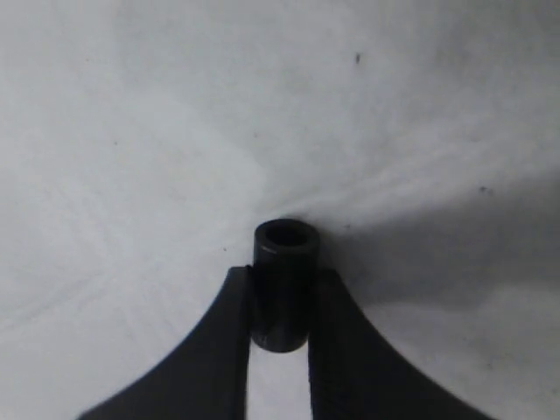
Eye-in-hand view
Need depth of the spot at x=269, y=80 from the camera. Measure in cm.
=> The spot at x=269, y=80 sits about 11.0 centimeters away.
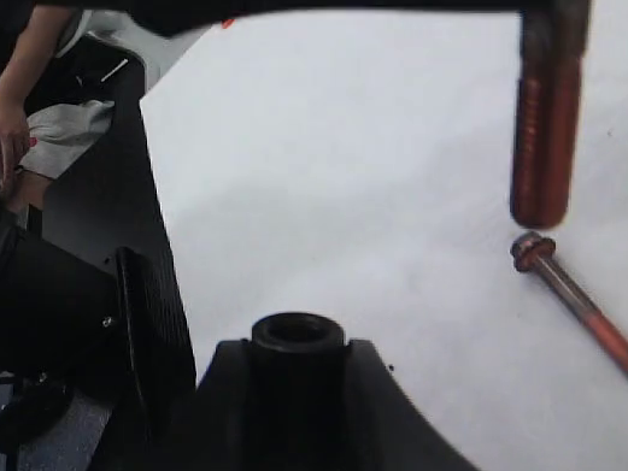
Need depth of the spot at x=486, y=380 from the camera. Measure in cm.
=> The spot at x=486, y=380 sits about 26.4 centimeters away.
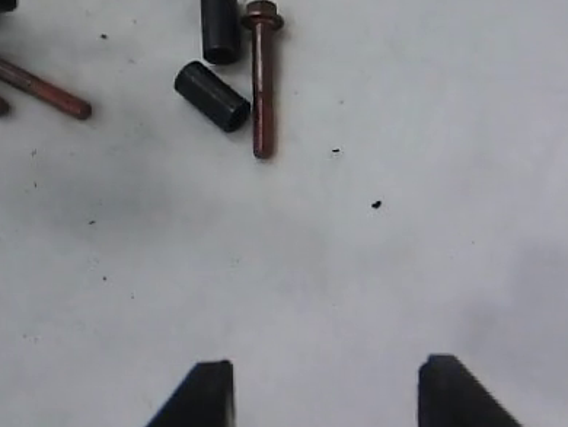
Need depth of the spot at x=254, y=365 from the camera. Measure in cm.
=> The spot at x=254, y=365 sits about 31.8 centimeters away.
